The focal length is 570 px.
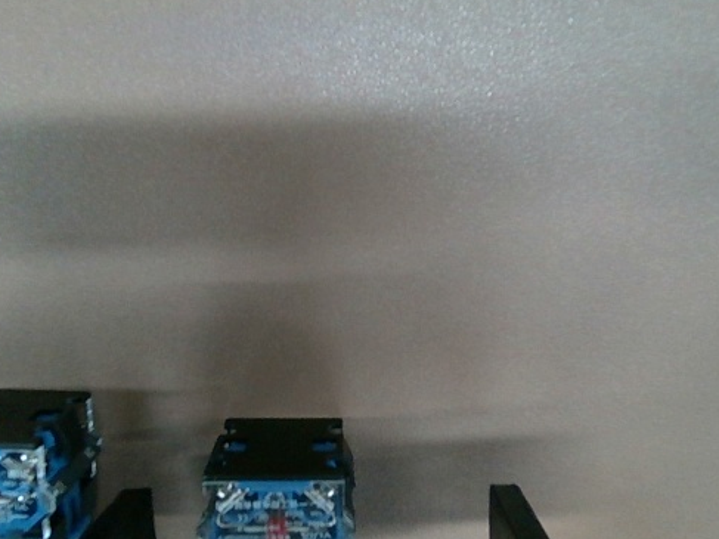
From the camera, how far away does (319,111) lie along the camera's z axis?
13.5cm

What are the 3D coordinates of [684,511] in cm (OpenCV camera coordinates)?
(9.7, 7.2, 16.7)

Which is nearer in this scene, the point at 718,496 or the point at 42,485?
the point at 42,485

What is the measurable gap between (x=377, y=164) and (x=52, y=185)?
0.078 metres

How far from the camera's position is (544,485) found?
163 millimetres

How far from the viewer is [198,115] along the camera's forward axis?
0.134 m

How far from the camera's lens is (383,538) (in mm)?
166

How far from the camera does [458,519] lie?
6.49 inches

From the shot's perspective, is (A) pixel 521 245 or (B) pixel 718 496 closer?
(A) pixel 521 245

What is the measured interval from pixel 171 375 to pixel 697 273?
0.463 ft

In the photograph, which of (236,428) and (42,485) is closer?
(42,485)

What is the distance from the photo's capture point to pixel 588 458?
161mm

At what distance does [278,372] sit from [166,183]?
56 millimetres

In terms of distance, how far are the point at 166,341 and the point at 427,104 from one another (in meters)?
0.089

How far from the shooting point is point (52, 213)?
139 millimetres

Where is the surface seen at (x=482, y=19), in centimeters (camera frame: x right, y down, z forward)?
(2.8, -5.7, 13.1)

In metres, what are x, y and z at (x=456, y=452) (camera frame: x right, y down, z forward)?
(0.027, 0.052, 0.159)

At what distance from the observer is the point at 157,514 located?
16.3cm

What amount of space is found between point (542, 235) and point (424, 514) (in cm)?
8.7

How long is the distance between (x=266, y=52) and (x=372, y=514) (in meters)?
0.128

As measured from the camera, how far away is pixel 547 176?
141 millimetres
